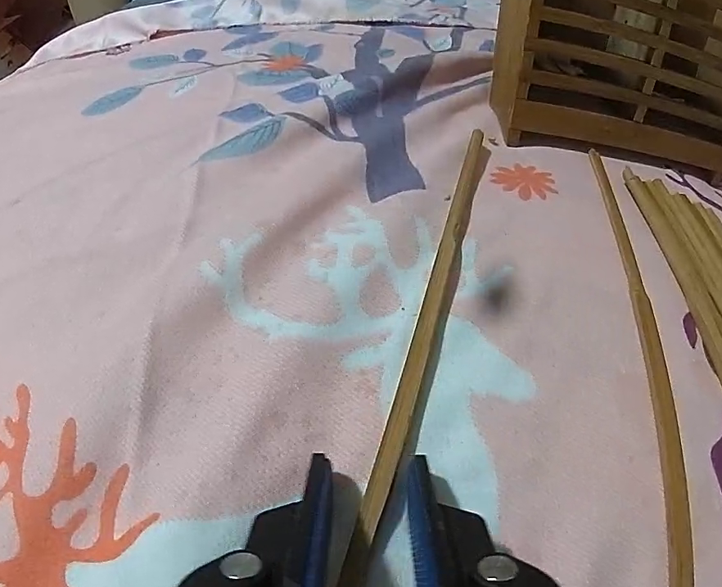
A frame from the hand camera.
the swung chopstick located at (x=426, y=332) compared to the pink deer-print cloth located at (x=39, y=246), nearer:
the swung chopstick
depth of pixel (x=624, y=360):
15.0cm
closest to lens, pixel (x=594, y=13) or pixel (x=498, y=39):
pixel (x=594, y=13)
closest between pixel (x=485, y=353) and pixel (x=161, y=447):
pixel (x=161, y=447)
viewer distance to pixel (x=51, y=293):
16.2cm
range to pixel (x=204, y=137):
22.9cm
